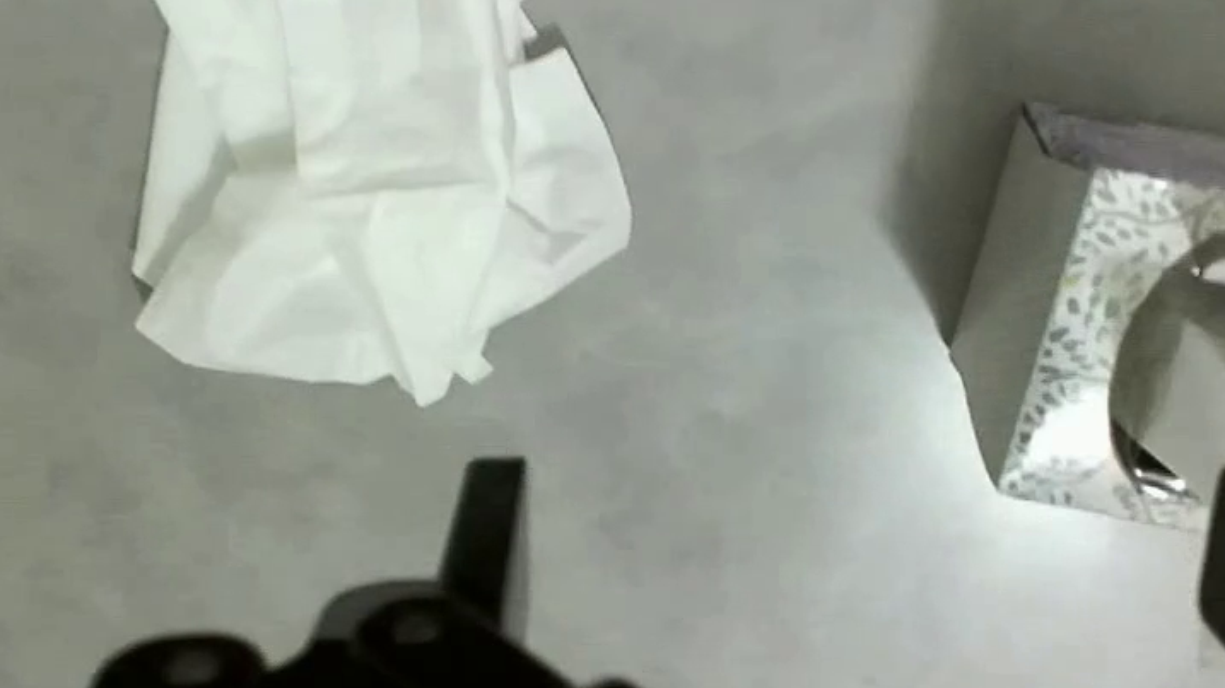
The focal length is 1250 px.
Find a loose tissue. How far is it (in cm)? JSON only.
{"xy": [369, 137], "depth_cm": 49.6}
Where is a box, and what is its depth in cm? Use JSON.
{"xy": [1061, 400], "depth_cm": 40.2}
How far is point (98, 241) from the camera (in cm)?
58.2
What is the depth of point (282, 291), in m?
0.537
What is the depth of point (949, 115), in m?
0.506
